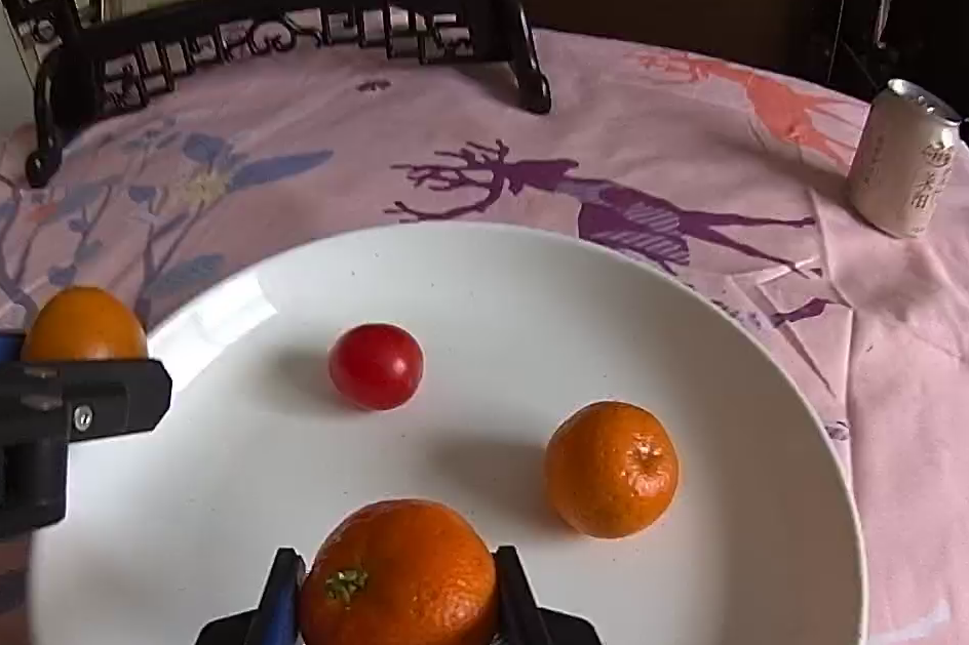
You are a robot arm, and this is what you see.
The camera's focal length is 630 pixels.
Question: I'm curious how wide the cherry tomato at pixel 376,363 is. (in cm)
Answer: 3.2 cm

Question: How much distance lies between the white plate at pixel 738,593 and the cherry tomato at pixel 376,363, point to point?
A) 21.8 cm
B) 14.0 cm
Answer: B) 14.0 cm

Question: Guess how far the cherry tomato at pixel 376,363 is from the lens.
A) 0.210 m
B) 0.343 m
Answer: A) 0.210 m

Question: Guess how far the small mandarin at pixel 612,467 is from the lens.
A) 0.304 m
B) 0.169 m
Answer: B) 0.169 m

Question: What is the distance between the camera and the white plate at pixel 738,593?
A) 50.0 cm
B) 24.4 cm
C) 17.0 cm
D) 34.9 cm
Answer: C) 17.0 cm

